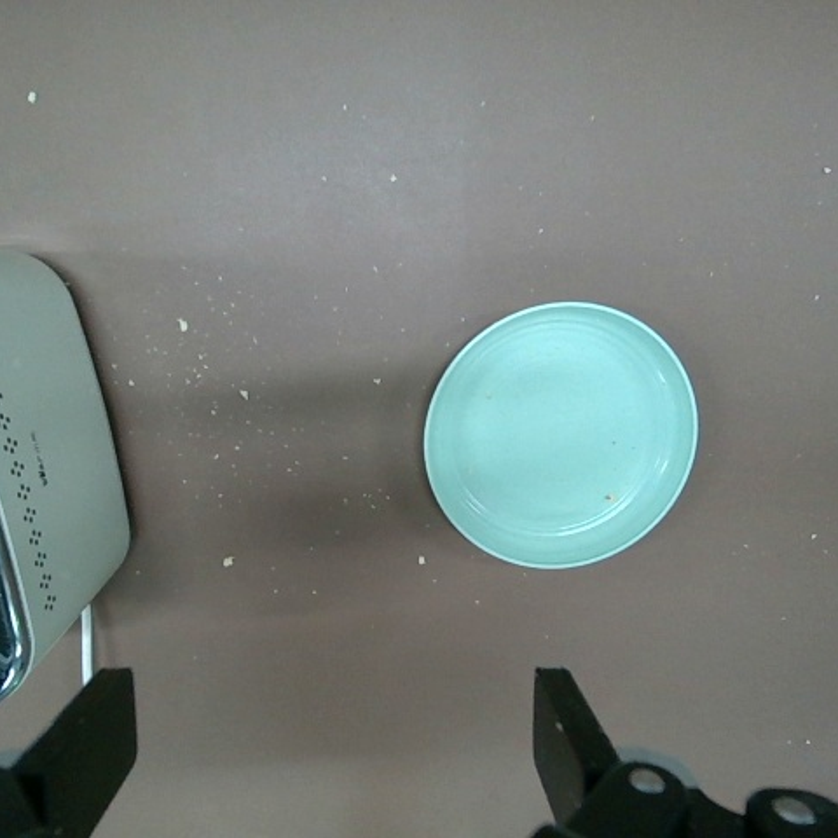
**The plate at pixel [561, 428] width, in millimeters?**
200 mm

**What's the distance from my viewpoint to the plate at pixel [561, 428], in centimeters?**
50.3 cm

